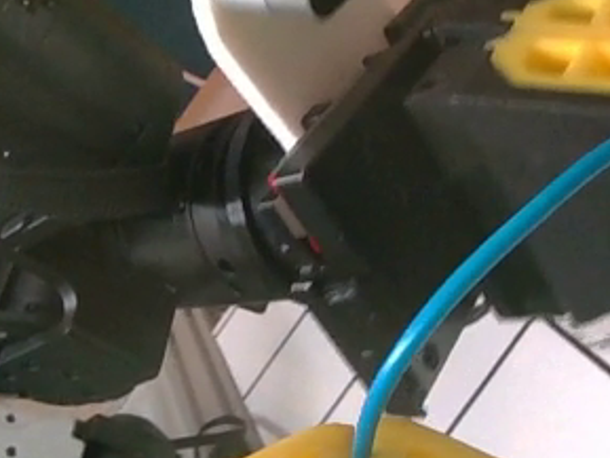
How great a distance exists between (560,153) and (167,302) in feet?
0.49

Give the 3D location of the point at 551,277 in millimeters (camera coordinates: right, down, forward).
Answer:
(49, 10, 165)

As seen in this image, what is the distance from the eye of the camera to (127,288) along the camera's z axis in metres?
0.26

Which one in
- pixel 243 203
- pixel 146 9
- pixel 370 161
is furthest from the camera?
pixel 146 9

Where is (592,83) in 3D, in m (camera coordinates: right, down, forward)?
(0.051, -0.026, 0.143)

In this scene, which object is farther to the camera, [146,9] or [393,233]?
[146,9]

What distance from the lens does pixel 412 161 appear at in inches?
6.49

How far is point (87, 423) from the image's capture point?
486mm

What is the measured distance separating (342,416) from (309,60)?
40.8cm

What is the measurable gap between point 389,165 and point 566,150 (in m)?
0.04

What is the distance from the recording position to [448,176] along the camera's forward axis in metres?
0.17

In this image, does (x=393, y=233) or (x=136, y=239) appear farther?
(x=136, y=239)

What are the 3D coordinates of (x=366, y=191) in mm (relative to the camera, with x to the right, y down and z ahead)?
(12, -7, 159)

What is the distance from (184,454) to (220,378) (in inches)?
3.74

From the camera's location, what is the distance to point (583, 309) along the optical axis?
0.547ft

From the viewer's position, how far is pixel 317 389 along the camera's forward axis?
0.59m

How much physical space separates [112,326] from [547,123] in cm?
16.1

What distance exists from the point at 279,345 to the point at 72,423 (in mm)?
212

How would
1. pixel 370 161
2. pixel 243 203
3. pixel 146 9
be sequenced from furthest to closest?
pixel 146 9 > pixel 243 203 > pixel 370 161

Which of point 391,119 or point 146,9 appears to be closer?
point 391,119

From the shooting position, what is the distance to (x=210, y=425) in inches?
24.80

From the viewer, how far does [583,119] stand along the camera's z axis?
0.14 m

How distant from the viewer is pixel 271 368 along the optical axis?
0.65m
